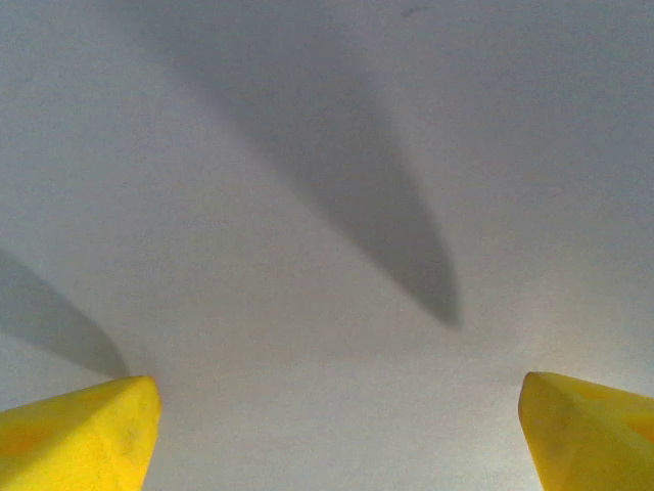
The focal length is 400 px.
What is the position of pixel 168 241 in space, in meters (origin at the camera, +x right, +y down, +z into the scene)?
(-0.034, -0.001, 0.083)

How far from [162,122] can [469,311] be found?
0.075 m

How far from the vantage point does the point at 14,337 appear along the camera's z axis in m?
0.090

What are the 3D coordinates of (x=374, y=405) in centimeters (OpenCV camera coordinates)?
(1.1, 4.0, 10.0)

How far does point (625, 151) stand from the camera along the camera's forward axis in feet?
0.259

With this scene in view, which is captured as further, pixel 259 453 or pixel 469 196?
pixel 259 453

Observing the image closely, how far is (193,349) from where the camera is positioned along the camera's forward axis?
9.3 cm

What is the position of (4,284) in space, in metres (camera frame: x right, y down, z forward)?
(-0.071, 0.008, 0.086)

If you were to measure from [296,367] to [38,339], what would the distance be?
0.060 metres

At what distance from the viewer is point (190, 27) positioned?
0.226ft

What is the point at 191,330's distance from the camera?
9.1 centimetres

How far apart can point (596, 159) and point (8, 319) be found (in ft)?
0.426

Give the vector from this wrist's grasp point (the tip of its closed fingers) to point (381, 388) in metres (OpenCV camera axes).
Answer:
(0.011, 0.000, 0.006)

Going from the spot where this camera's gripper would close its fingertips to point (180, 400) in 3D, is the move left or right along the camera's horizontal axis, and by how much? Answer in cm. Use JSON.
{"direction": "left", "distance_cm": 3.9}

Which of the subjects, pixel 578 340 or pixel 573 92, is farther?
pixel 578 340

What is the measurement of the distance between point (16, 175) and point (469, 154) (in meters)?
0.088

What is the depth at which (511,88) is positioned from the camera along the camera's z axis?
7.4cm

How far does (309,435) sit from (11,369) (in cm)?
7.3

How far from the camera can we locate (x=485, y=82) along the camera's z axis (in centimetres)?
7.3

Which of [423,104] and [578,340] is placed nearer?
[423,104]

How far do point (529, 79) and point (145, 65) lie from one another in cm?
7.0

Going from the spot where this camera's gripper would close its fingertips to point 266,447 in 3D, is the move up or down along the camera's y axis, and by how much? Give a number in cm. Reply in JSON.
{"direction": "down", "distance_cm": 1.8}

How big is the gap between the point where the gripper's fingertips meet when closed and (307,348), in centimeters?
1.3

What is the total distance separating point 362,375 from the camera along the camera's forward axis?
3.82 inches

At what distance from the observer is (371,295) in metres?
0.089
